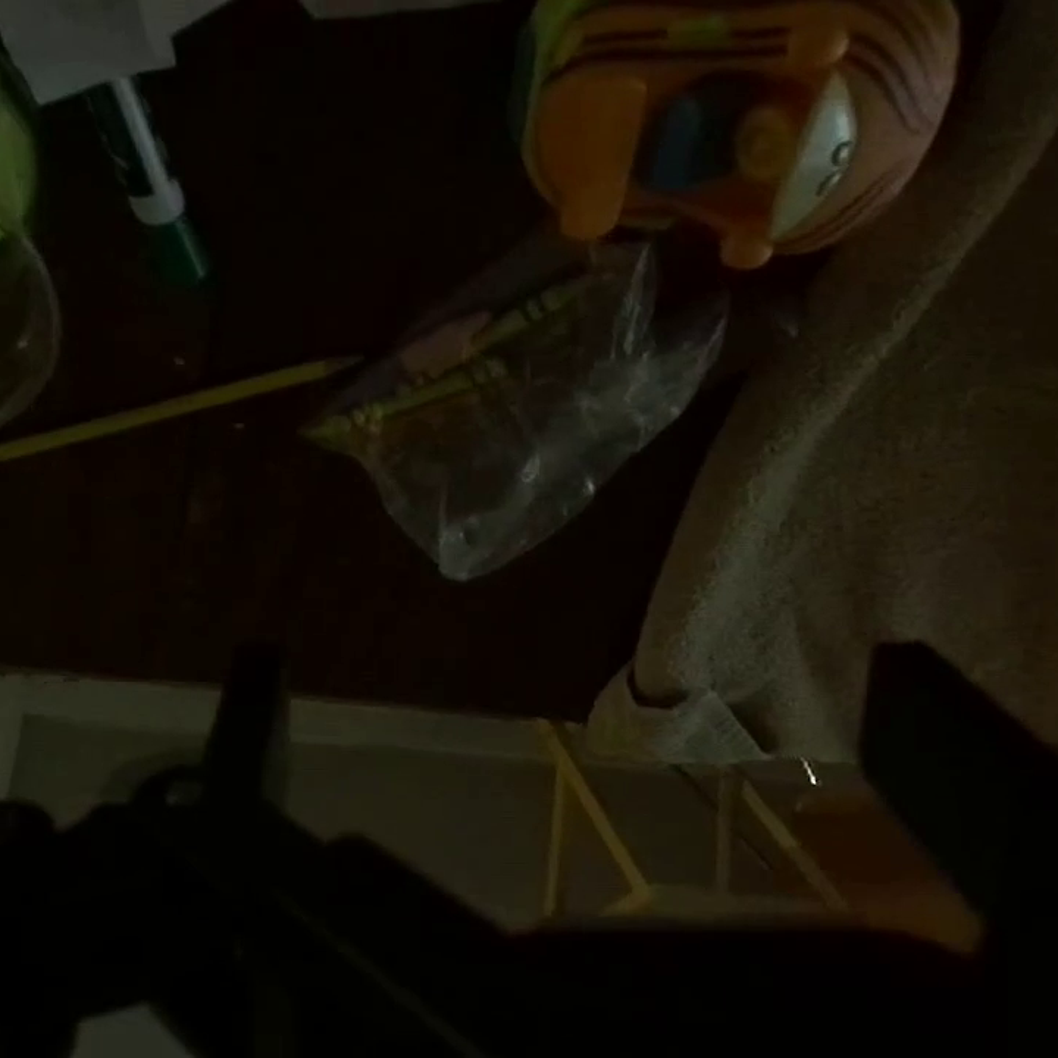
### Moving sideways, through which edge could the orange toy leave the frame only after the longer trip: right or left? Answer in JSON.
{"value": "left"}

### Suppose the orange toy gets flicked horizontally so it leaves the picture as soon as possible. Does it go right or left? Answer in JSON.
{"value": "right"}

